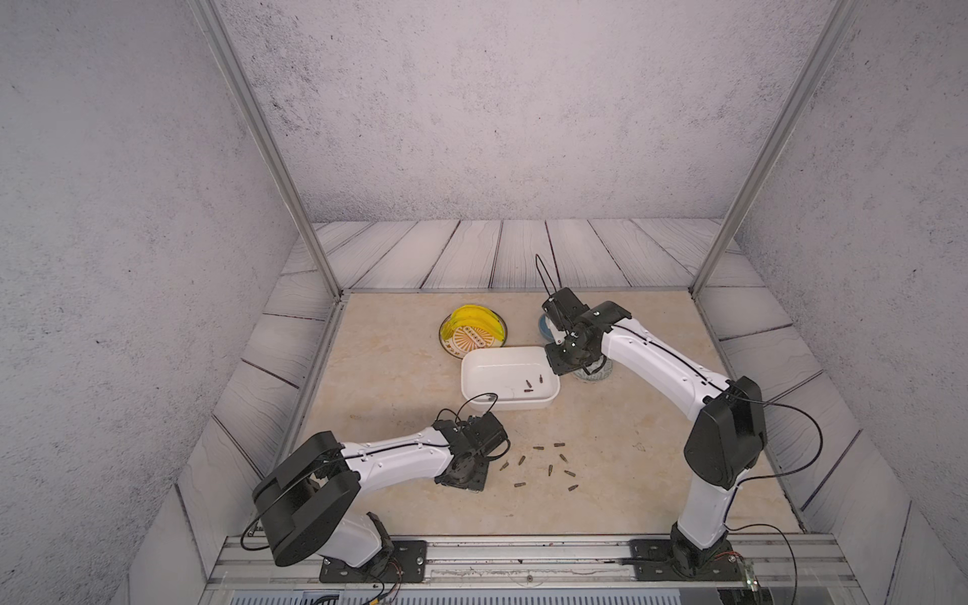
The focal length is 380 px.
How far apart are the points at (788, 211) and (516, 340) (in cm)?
72.6
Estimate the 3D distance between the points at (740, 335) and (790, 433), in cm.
28.3
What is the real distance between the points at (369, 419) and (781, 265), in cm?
106.6
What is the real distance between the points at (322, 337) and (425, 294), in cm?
34.2
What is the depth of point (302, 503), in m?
0.430
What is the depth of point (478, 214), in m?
1.065
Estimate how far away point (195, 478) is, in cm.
68.5
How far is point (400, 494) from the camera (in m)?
0.839
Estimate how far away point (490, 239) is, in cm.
112.6
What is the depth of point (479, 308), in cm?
110.4
